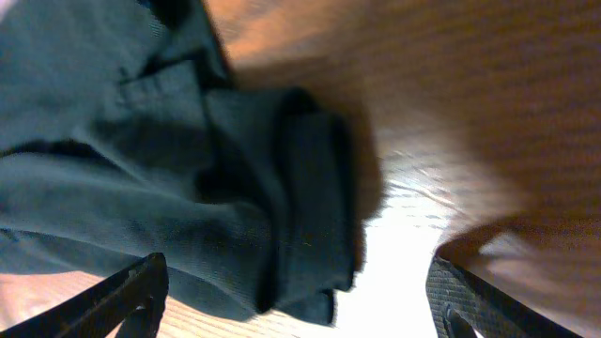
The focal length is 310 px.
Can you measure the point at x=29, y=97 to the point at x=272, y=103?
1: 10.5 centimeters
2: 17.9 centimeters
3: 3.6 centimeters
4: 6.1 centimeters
2: 17.9 centimeters
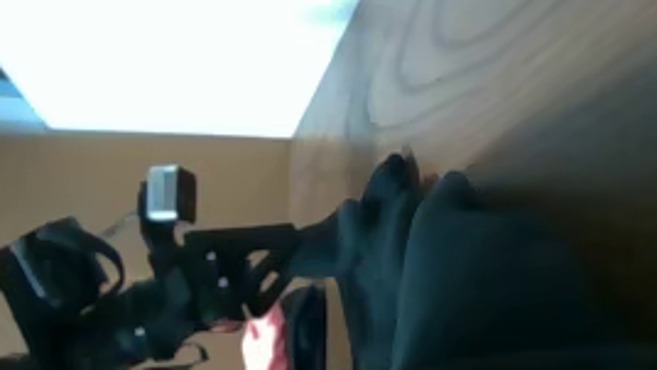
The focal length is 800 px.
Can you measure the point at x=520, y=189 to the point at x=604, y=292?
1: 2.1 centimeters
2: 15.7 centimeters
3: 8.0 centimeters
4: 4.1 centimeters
3: 8.0 centimeters
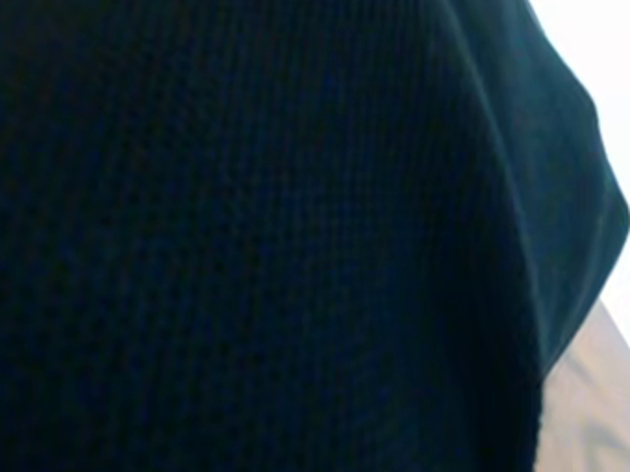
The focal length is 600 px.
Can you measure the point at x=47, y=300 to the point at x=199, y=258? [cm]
1.5 centimeters
